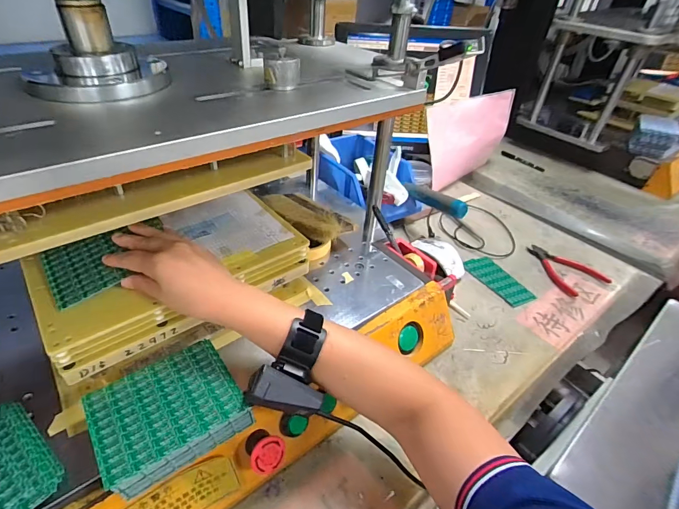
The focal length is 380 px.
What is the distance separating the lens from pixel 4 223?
0.922 feet

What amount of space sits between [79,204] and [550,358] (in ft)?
2.061

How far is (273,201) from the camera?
675 mm

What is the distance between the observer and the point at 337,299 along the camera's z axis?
534 millimetres

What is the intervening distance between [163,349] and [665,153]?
1192 millimetres

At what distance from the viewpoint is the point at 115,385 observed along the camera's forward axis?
0.367m

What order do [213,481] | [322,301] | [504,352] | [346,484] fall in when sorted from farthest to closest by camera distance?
[504,352]
[322,301]
[346,484]
[213,481]

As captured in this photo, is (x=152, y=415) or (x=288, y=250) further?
(x=288, y=250)

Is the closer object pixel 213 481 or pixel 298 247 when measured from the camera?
pixel 213 481

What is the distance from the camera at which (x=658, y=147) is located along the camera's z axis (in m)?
0.974

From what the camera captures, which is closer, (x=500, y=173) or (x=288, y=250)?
(x=288, y=250)

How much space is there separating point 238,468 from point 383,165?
446 mm

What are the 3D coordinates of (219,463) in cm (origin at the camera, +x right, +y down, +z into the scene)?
(-12.0, 20.8, 37.8)

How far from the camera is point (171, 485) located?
358mm

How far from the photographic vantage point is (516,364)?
1.856 feet

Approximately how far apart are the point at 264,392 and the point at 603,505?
0.554 m

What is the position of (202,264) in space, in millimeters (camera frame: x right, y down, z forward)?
(-136, 10, 373)

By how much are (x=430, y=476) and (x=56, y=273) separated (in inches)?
16.54

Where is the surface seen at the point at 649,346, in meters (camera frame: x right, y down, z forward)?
(0.598, 0.177, 0.774)

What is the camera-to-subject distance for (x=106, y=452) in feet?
1.048

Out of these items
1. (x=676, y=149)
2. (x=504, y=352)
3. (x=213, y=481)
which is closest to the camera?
(x=213, y=481)

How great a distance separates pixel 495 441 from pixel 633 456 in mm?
453

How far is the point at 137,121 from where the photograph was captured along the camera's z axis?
39.1cm
